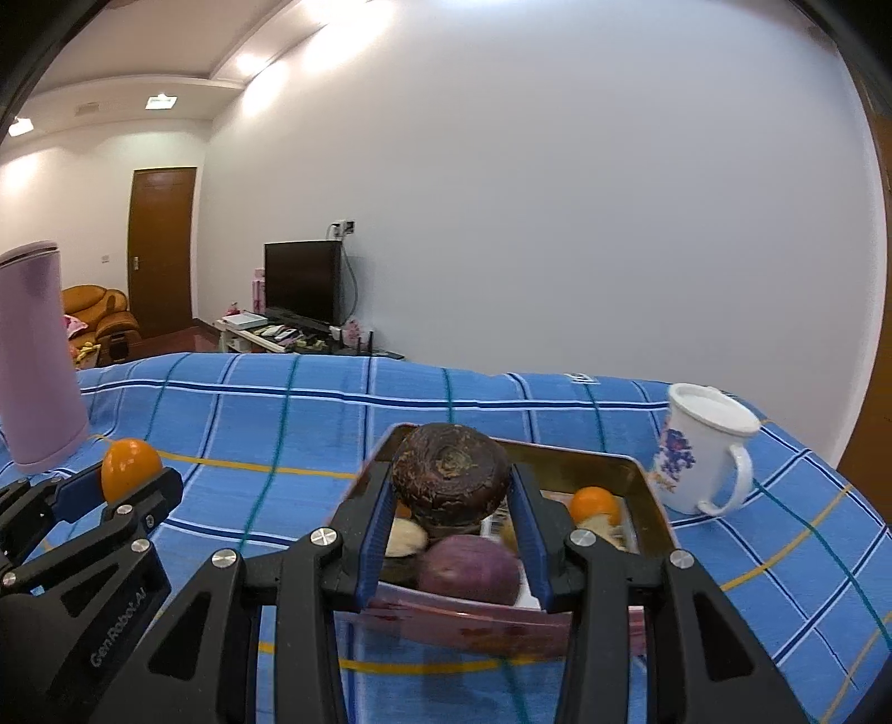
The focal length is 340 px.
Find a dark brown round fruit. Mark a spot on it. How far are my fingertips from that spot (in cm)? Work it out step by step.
Where the fingertips would meet: at (453, 477), depth ≈ 12.9 cm
Dark brown round fruit: at (450, 473), depth ≈ 10.5 cm
Forward = object depth − fingertip depth = 10.5 − 12.9 = -2.4 cm
Right of the fingertips ≈ -0.1 cm
Down from the fingertips ≈ -0.8 cm
Distance = √(forward² + right² + down²) = √((-2.4)² + (-0.1)² + (-0.8)²) = 2.5 cm
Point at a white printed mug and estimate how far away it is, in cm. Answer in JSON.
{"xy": [707, 428], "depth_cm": 21.3}
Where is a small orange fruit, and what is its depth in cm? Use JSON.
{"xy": [590, 501], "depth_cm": 21.8}
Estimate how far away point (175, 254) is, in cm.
293.3
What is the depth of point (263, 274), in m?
1.947
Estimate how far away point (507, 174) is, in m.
1.150
